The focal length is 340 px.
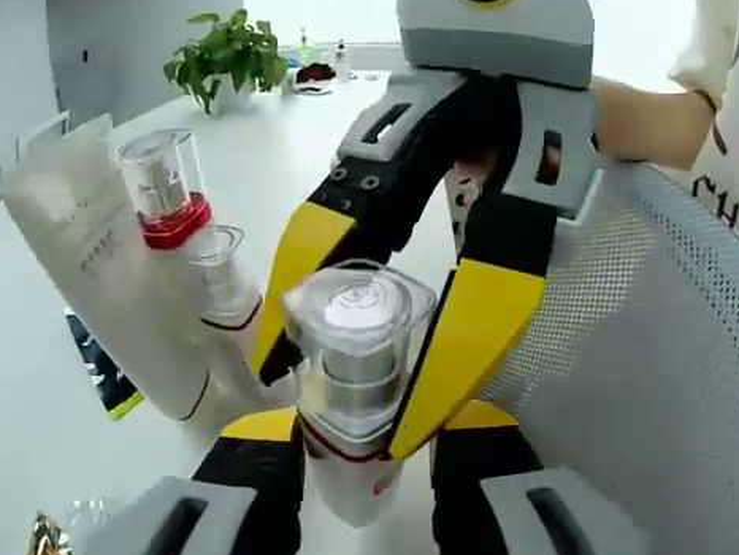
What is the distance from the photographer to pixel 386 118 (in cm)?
11.0

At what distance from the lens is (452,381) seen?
64 millimetres

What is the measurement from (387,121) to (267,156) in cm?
49.9

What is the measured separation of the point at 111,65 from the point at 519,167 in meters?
3.34

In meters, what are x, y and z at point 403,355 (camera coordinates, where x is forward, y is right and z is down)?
(0.069, 0.007, 0.017)

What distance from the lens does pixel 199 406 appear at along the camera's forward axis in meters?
0.17

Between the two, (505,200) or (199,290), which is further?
(199,290)

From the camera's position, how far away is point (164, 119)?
887 mm

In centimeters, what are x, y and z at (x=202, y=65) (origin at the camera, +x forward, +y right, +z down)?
(72.5, -47.8, -59.1)

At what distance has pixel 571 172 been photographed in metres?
0.08

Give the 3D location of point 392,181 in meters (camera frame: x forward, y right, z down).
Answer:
(0.095, 0.007, -0.028)

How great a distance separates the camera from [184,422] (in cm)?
16.9

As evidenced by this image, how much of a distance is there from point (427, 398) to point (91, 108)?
3.62 meters

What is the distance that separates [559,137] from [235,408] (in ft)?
0.75

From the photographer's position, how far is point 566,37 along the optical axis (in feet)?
0.25

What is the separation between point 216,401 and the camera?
191 millimetres

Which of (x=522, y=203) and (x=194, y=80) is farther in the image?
(x=194, y=80)

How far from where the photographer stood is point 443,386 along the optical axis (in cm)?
6.4

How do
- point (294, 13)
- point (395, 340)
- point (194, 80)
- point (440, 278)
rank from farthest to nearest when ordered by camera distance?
point (294, 13) > point (194, 80) > point (440, 278) > point (395, 340)

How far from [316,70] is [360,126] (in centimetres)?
143.6

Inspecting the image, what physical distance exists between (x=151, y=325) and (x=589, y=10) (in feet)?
0.69

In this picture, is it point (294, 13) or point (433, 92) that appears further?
point (294, 13)

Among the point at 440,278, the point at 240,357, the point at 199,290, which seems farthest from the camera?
the point at 440,278
